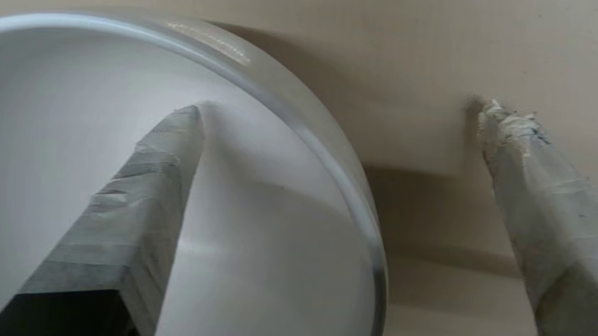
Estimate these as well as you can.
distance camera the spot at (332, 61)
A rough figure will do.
Looks like 135mm.

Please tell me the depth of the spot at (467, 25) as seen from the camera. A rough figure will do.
It's about 124mm away.

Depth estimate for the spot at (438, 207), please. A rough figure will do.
The depth is 152mm.

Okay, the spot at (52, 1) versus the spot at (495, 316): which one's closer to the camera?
The spot at (52, 1), I think.

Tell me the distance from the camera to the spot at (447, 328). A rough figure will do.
I'd estimate 175mm.

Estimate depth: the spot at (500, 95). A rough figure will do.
About 132mm from the camera.

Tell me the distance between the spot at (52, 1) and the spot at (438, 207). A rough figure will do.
Roughly 140mm in a straight line.

